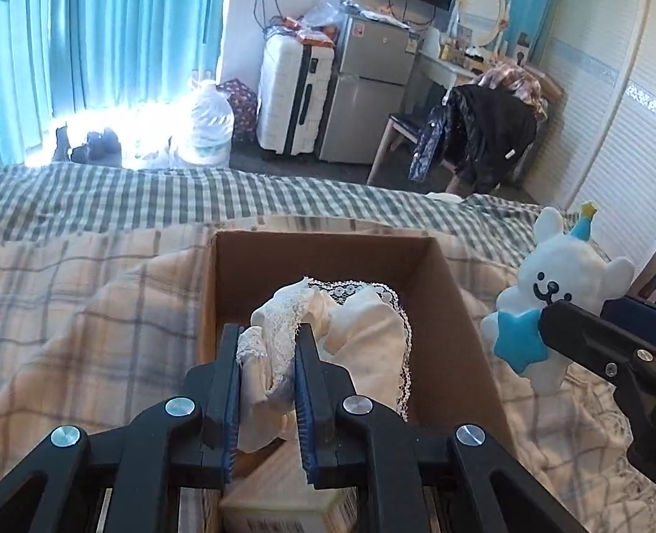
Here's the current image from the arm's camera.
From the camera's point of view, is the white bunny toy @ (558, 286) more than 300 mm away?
no
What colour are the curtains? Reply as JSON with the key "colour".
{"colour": "turquoise"}
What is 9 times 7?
63
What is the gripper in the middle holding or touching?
cream lace-trimmed fabric
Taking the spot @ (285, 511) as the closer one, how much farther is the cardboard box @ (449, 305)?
128 mm
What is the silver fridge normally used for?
keeping food and drinks cold
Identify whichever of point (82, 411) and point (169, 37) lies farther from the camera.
point (169, 37)
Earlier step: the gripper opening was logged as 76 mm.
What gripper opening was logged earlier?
The gripper opening was logged as 76 mm.
